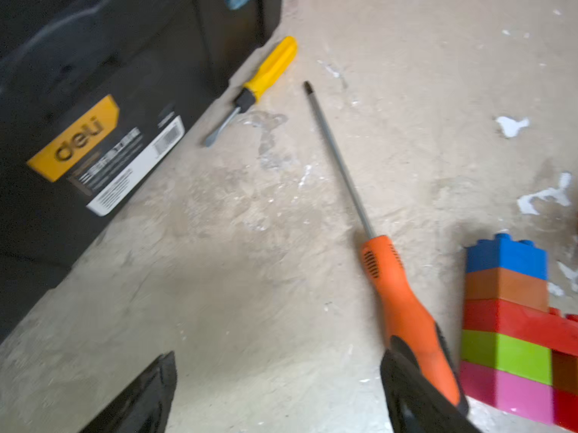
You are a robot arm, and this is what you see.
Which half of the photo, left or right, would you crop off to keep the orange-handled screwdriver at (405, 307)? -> Left
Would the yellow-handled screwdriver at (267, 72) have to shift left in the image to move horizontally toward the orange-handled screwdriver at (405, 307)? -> No
